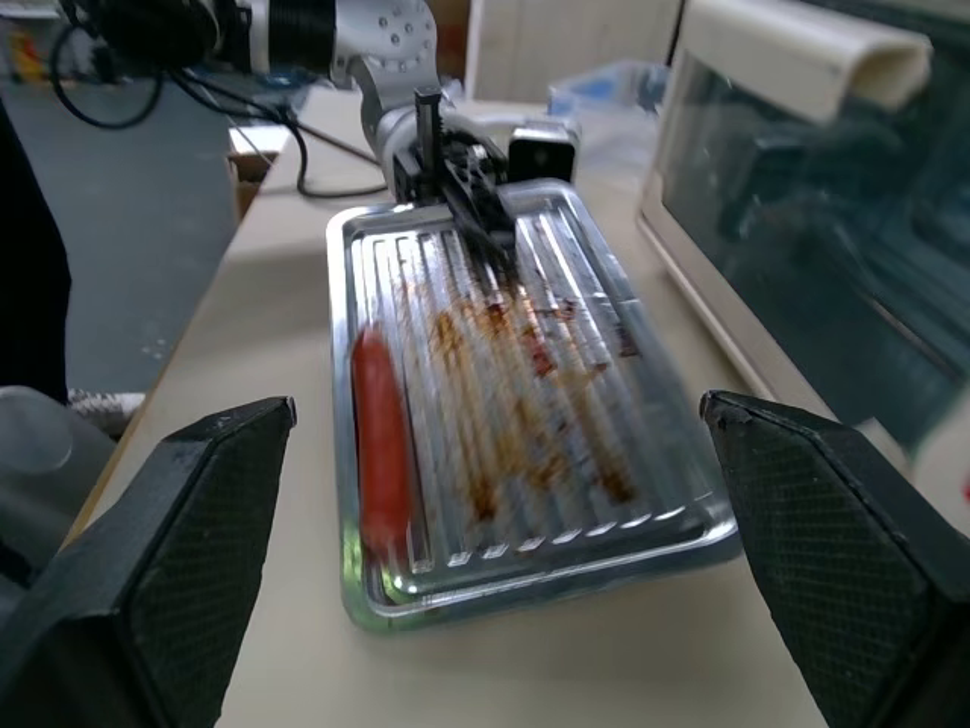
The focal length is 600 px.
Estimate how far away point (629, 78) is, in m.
0.676
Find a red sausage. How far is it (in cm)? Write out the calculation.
Pixel: (382, 440)
Endpoints: (357, 444), (406, 441)
Size in pixels = √((406 - 357)² + (444 - 441)²) = 49 px
Actual size ≈ 2.0 cm
Depth = focal length × actual size / size in pixels = 600 × 2.0 / 49 = 24.5 cm
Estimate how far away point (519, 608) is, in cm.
22.3
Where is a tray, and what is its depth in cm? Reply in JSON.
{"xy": [567, 478], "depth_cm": 26.1}
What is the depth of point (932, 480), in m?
0.174
